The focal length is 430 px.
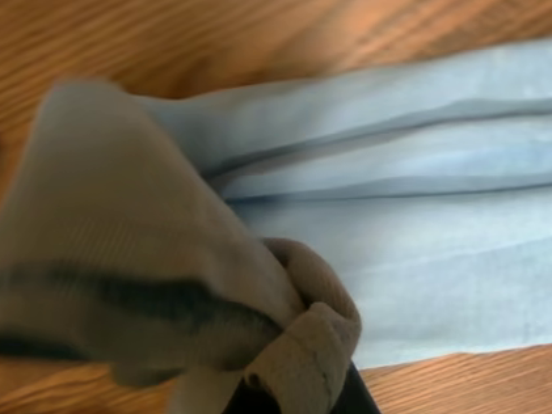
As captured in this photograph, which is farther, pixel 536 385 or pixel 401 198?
pixel 536 385

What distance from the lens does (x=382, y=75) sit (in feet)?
0.62

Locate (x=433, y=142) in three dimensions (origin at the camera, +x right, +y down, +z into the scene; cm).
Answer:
(7.3, -3.0, 19.1)

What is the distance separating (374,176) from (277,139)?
49mm

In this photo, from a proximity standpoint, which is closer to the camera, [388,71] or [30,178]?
[30,178]

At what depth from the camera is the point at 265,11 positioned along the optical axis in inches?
7.52

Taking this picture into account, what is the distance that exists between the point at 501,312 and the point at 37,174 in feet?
0.75

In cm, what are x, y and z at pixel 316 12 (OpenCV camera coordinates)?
(1.9, -8.8, 19.0)

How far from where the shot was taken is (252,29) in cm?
19.4

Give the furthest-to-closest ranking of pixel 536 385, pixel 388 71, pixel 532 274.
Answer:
pixel 536 385 > pixel 532 274 > pixel 388 71

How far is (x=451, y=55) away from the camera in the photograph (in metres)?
0.19

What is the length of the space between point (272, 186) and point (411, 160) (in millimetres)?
66

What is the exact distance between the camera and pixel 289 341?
8.2 centimetres

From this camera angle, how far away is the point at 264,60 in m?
0.20

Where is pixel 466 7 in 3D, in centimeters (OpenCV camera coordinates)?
(8.6, -9.1, 18.5)

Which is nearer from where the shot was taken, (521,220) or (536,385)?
(521,220)

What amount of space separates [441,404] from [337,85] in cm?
19.9

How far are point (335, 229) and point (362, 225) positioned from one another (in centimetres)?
1.4

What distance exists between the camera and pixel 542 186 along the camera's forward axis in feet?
0.65

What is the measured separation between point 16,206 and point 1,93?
7.5 cm

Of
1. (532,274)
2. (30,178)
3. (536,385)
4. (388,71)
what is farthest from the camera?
(536,385)

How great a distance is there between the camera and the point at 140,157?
157 mm

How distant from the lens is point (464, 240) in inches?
8.18
